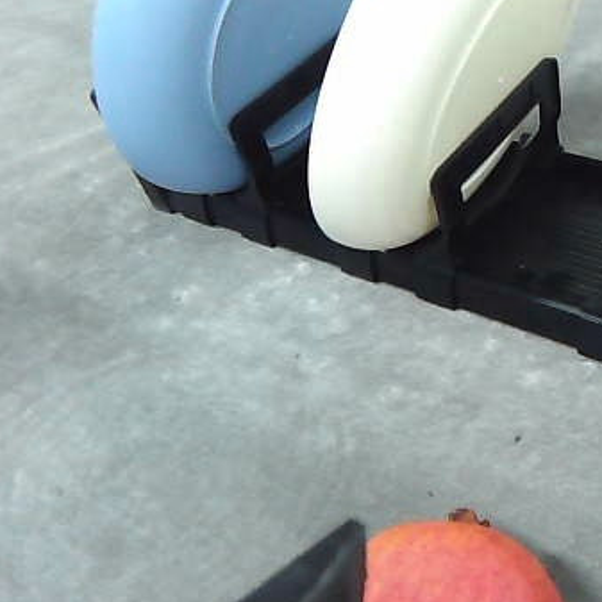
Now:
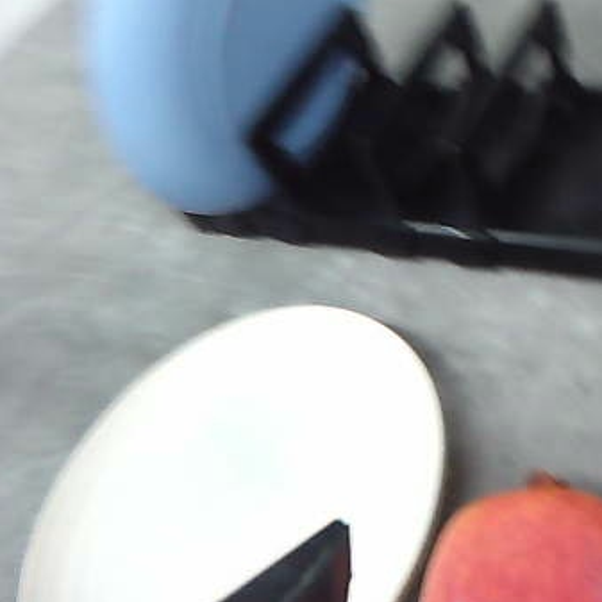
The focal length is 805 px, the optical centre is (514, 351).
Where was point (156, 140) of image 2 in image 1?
[140, 106]
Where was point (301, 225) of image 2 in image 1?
[264, 223]
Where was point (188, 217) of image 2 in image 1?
[151, 189]
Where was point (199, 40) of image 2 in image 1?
[208, 20]
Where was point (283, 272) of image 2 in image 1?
[234, 264]
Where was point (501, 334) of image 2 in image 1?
[445, 370]
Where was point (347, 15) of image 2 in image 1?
hidden
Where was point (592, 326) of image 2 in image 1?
[535, 379]
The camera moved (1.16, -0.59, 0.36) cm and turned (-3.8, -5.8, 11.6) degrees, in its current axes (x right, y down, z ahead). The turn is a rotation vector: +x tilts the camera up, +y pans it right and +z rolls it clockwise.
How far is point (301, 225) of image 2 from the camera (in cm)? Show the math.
Match in image 1: (264, 223)
Lens distortion: small
Corrected for the turn = (264, 223) rotated by (3.8, 5.8, -11.6) degrees = (323, 216)
Parallax in x = 323 - 301 = 22 px
Pixels from centre = 323 - 514 = -191 px
Depth = (focal length * move right - pixels from centre * move ahead) / parallax = (805 * 1.16 - (-191) * 0.36) / 22 = (933.8 - (-68.76)) / 22 = 1002.56 / 22 = 45.6 cm
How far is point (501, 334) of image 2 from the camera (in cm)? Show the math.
Match in image 1: (445, 370)
Lens distortion: small
Corrected for the turn = (445, 370) rotated by (3.8, 5.8, -11.6) degrees = (526, 322)
Parallax in x = 526 - 501 = 25 px
Pixels from centre = 526 - 514 = 12 px
Depth = (focal length * move right - pixels from centre * move ahead) / parallax = (805 * 1.16 - 12 * 0.36) / 25 = (933.8 - 4.32) / 25 = 929.48 / 25 = 37.2 cm
